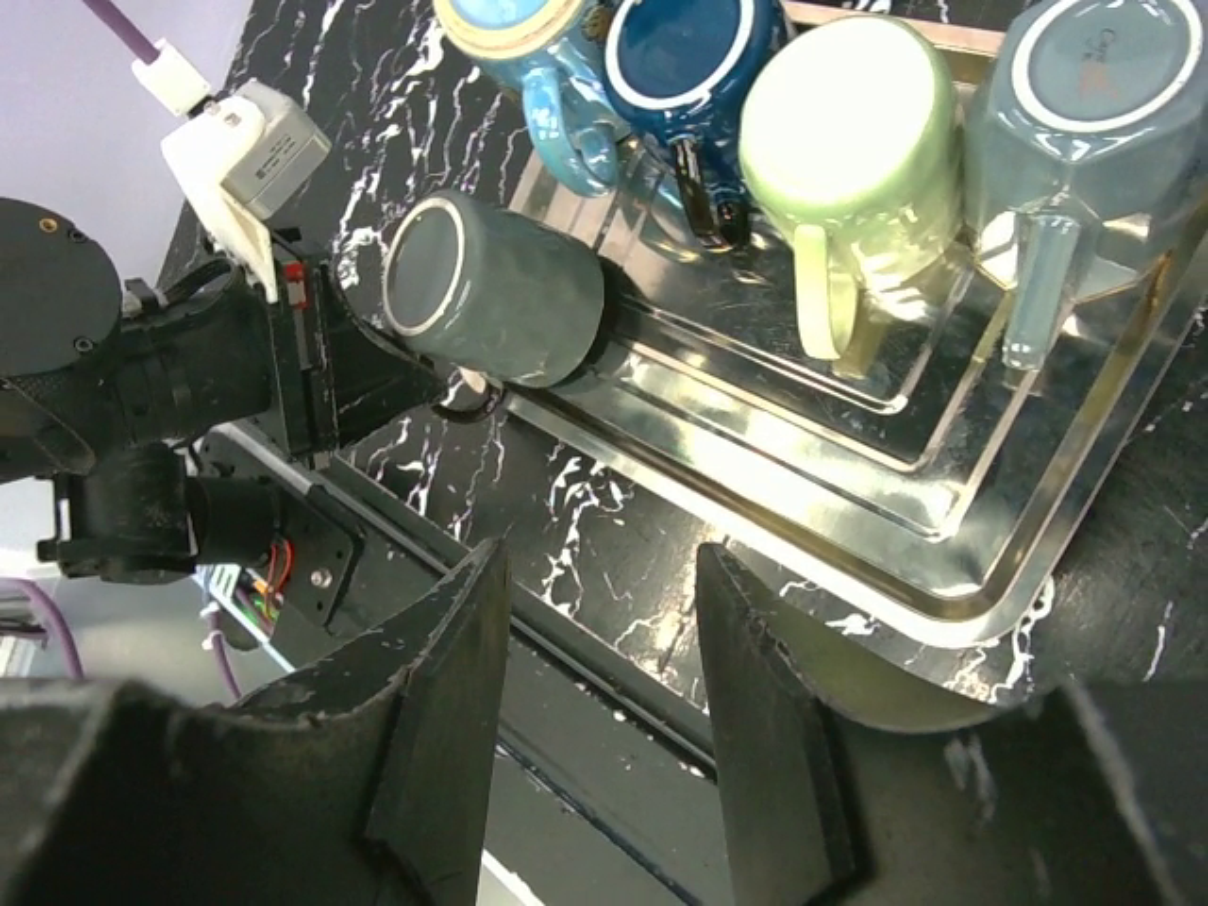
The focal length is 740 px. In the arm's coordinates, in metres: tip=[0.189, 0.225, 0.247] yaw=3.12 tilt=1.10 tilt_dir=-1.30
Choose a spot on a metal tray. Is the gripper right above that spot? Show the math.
Metal tray: at (1057, 510)
Going straight down, the gripper lands at: (858, 564)
Offset right in the image ≈ 0.083 m
Offset up in the image ≈ 0.021 m
Image right, in the arm's axes = (cos(yaw), sin(yaw)) = (cos(3.12), sin(3.12)) = (-1.000, 0.022)
Image up, in the arm's axes = (-sin(yaw), cos(yaw)) = (-0.022, -1.000)
Move = offset right × image right + offset up × image up = 0.083 × (-1.000, 0.022) + 0.021 × (-0.022, -1.000) = (-0.083, -0.019) m
Goal = tip + move = (0.189, 0.225) + (-0.083, -0.019) = (0.106, 0.206) m
Distance to move = √((-0.083)² + (-0.019)²) = 0.085 m
Lined up (within 0.02 m)? 0.085 ≥ 0.02, so no
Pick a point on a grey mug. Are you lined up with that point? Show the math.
Grey mug: at (501, 293)
Going straight down, the gripper lands at: (858, 564)
Offset right in the image ≈ -0.142 m
Offset up in the image ≈ 0.132 m
Image right, in the arm's axes = (cos(yaw), sin(yaw)) = (cos(3.12), sin(3.12)) = (-1.000, 0.022)
Image up, in the arm's axes = (-sin(yaw), cos(yaw)) = (-0.022, -1.000)
Move = offset right × image right + offset up × image up = -0.142 × (-1.000, 0.022) + 0.132 × (-0.022, -1.000) = (0.139, -0.135) m
Goal = tip + move = (0.189, 0.225) + (0.139, -0.135) = (0.328, 0.090) m
Distance to move = √(0.139² + (-0.135)²) = 0.194 m
Lined up (within 0.02 m)? 0.194 ≥ 0.02, so no
